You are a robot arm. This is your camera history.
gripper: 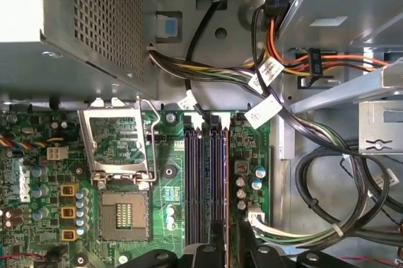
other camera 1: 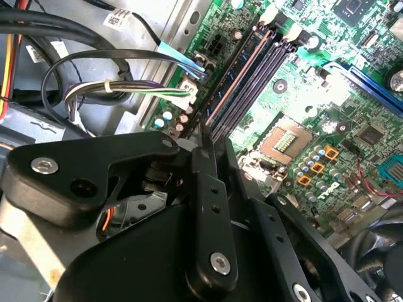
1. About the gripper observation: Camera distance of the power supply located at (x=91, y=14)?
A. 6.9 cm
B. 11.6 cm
B
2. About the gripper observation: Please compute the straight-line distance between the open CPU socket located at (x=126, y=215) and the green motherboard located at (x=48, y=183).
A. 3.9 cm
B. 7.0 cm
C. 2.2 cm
B
